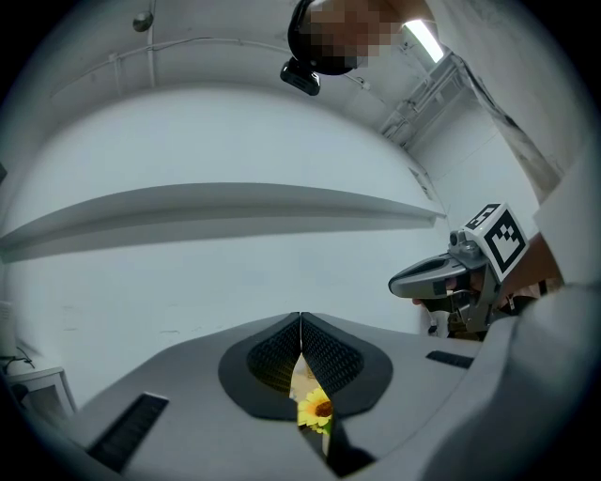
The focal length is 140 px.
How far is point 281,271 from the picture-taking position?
1.854 feet

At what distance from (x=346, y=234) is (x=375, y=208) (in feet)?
1.185

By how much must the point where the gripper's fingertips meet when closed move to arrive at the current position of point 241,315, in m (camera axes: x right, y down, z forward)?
(-0.224, 0.212, 0.338)

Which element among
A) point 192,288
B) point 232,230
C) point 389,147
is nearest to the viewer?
point 192,288

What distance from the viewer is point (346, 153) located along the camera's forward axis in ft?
3.000

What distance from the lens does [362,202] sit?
2.673 ft

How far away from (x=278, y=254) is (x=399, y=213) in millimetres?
1195

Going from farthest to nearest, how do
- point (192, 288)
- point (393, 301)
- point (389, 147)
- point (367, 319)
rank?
point (389, 147) → point (393, 301) → point (367, 319) → point (192, 288)

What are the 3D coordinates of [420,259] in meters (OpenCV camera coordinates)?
(1.065, 0.171, 1.059)

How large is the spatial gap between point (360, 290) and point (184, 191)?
2.921 feet

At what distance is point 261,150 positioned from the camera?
0.585m

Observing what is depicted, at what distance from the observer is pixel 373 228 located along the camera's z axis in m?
0.903

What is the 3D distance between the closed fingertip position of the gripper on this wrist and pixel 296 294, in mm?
475

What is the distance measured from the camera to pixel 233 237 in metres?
0.537

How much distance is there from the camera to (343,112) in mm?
1490

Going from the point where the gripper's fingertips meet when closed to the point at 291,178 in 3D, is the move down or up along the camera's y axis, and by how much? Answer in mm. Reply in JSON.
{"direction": "up", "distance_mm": 324}

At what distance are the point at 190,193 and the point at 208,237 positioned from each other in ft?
0.589

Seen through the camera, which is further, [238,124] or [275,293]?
[238,124]

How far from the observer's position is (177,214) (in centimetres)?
47.0

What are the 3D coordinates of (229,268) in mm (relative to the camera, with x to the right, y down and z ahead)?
(-272, 103, 490)

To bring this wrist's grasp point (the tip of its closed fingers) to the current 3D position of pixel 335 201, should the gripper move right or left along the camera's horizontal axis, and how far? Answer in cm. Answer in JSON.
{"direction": "right", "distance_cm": 17.4}

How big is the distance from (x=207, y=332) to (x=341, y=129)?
5.645ft

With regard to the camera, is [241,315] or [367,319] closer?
[241,315]

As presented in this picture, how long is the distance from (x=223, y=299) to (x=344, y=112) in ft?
7.785

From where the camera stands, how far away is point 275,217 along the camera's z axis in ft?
2.108

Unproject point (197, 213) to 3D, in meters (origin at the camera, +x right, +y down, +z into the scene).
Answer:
(-0.435, -0.113, 0.506)

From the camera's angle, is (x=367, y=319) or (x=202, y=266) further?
(x=367, y=319)
